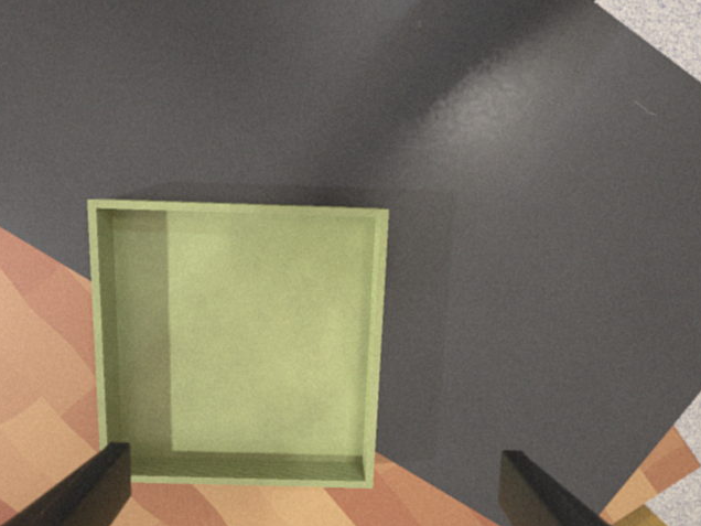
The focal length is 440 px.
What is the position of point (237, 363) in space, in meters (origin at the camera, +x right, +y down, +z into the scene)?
(-0.060, 0.053, 0.227)

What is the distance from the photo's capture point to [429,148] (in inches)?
8.70

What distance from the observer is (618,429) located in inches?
9.99

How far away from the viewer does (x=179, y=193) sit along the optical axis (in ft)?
0.703

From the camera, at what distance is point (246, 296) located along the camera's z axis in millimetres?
222

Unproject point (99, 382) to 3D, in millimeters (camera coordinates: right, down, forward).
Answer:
(-124, 59, 207)

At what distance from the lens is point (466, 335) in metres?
0.238

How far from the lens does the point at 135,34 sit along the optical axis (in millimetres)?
201

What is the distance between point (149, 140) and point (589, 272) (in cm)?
23.4

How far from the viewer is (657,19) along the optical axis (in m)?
0.991

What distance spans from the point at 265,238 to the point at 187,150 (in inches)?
2.27

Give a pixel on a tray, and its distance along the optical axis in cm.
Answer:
(238,340), 22.5 cm

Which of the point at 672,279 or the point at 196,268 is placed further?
the point at 672,279

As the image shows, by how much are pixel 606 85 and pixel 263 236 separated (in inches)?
7.24

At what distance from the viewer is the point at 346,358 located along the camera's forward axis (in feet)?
0.760

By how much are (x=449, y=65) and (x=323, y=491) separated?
9.27 inches
